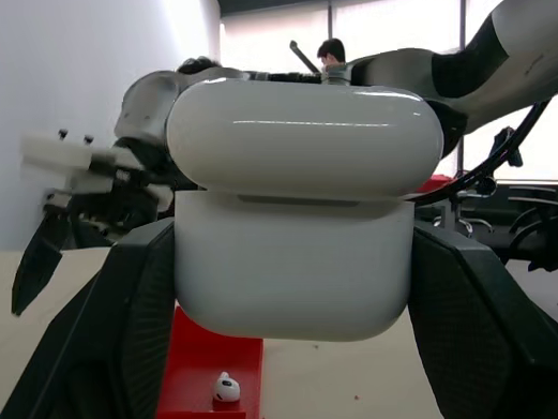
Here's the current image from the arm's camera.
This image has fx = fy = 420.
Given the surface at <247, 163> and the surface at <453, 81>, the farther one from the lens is the surface at <453, 81>.
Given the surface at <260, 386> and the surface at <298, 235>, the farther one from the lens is the surface at <260, 386>.
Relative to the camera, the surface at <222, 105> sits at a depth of 77 millimetres.
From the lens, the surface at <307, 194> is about 81 millimetres away.
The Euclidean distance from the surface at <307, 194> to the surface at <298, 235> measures 9 millimetres.
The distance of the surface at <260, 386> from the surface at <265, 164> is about 285 millimetres.
